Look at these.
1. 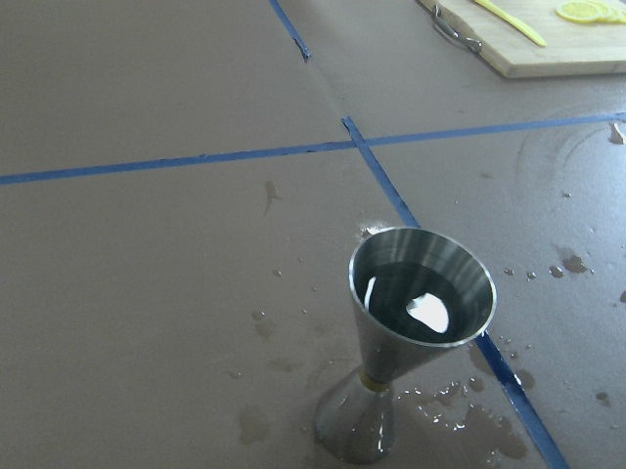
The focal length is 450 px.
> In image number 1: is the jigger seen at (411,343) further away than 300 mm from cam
No
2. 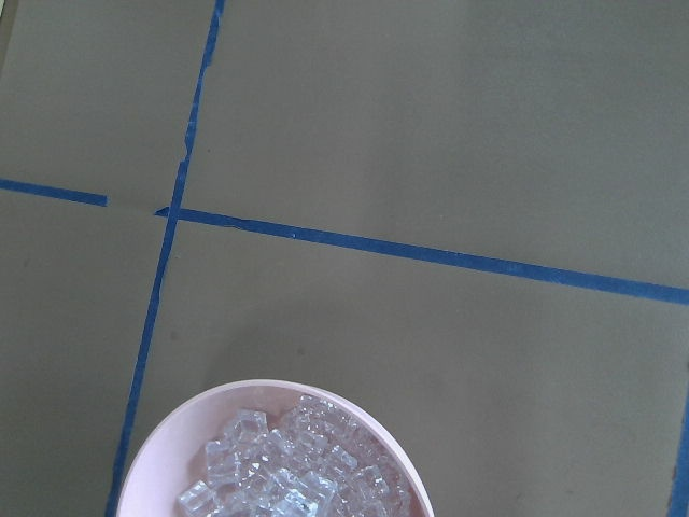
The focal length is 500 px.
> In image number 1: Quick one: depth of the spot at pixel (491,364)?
About 261 mm
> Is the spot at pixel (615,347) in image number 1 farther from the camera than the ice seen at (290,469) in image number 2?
No
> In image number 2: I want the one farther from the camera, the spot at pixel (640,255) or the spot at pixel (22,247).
The spot at pixel (22,247)
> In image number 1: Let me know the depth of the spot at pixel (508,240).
About 332 mm
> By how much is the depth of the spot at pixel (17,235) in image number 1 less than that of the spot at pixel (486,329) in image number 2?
62 mm
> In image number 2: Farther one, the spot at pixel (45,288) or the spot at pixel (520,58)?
The spot at pixel (45,288)
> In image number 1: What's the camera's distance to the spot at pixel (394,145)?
About 401 mm
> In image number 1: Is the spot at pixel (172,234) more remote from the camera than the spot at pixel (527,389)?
Yes
